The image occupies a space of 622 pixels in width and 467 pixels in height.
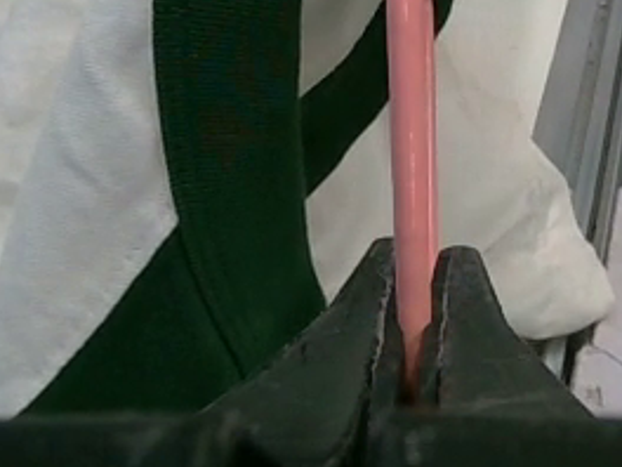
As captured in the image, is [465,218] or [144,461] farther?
[465,218]

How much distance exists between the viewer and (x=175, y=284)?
172mm

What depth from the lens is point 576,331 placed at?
0.386 meters

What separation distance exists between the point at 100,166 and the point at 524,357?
98mm

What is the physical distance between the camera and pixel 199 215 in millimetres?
165

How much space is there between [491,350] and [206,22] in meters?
0.078

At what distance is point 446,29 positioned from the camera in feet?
1.488

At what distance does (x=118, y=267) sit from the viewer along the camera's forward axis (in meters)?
0.174

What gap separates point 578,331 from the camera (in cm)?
38.7

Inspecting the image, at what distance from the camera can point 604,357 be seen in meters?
0.383

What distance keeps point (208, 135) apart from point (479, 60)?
1.033 ft

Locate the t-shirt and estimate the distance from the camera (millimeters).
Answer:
(234, 60), 154 millimeters

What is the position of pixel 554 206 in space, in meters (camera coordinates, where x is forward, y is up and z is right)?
(0.405, 0.012, 0.109)

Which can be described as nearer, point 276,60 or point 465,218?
point 276,60

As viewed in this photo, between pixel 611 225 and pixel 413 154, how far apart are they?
33.8cm

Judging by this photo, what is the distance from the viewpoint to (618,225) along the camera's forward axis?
42.0cm

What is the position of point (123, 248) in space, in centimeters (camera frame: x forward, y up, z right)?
(17.2, -0.2, -3.2)

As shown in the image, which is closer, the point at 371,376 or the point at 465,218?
the point at 371,376
